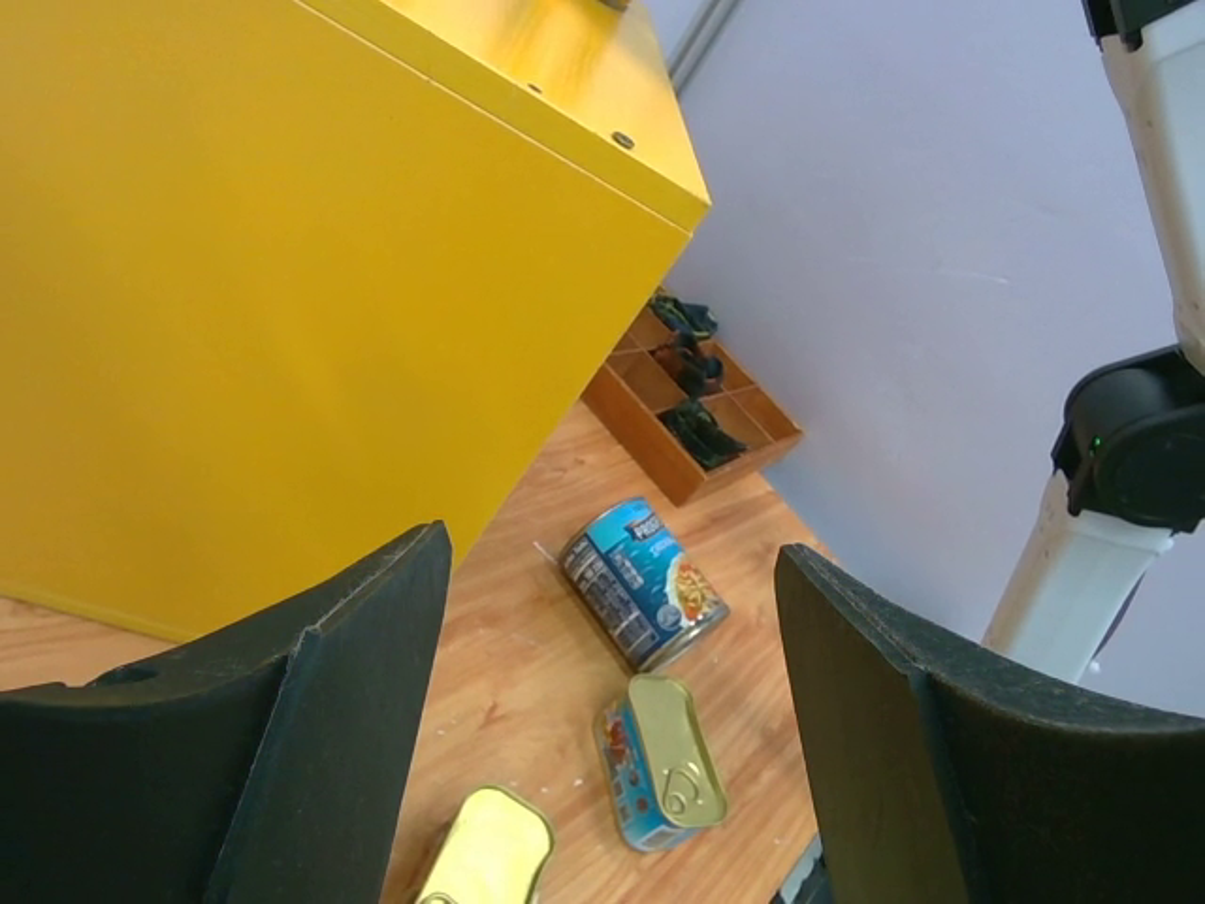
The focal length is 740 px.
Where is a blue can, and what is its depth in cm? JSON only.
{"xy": [644, 582], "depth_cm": 53.2}
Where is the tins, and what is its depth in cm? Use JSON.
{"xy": [486, 854], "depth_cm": 36.3}
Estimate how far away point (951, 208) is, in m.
0.787
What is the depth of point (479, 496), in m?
0.331
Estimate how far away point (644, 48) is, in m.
0.383
